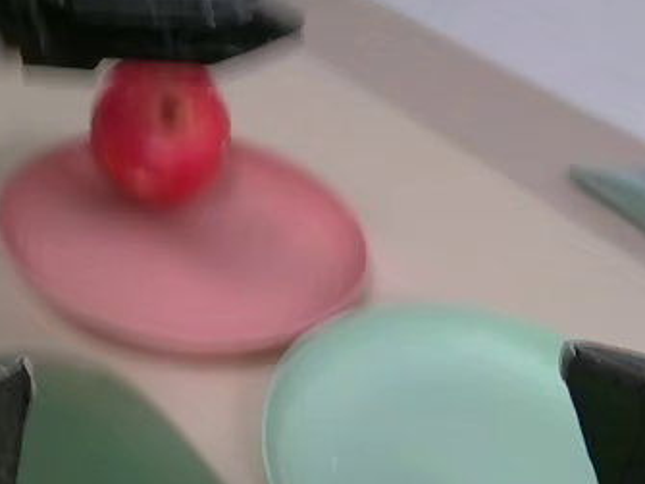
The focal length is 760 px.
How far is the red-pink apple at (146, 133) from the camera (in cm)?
39.9
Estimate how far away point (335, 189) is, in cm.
49.6
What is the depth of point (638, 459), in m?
0.083
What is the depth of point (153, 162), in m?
0.387
